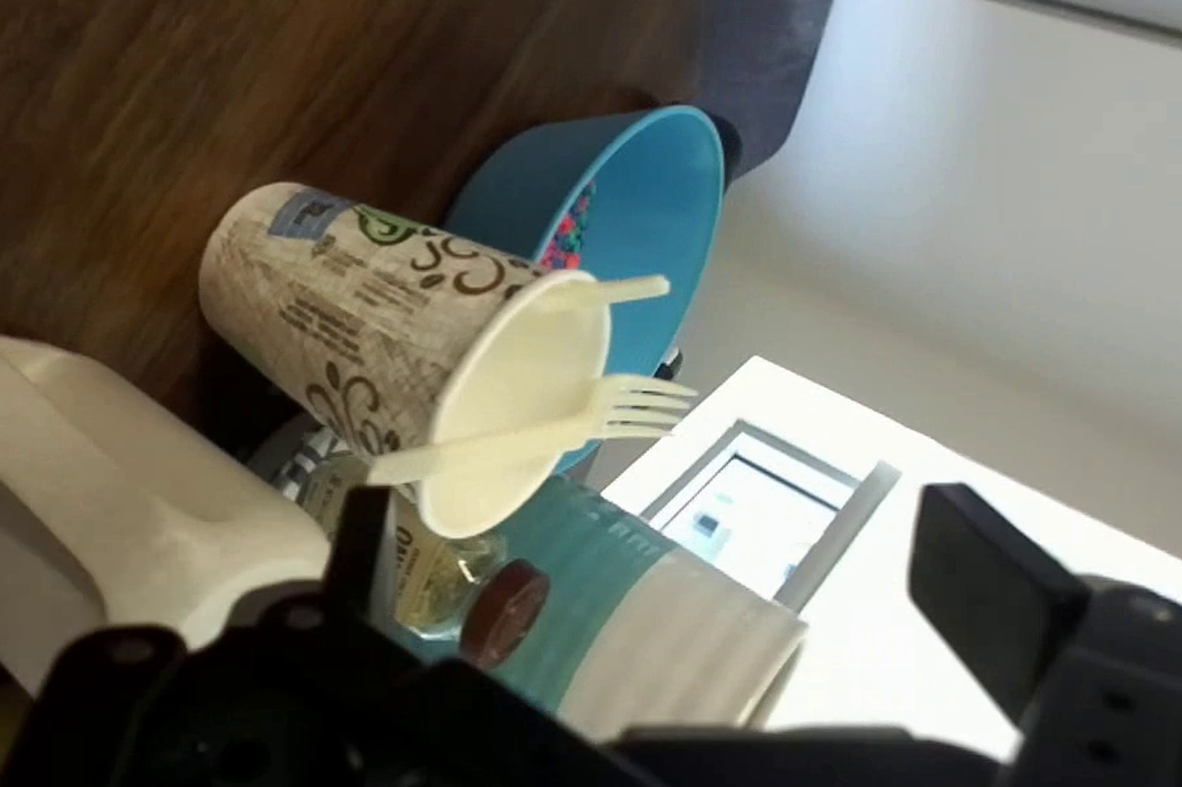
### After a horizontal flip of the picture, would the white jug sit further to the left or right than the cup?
Right

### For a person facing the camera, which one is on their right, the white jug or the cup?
The white jug

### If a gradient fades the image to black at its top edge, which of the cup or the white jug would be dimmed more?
The cup

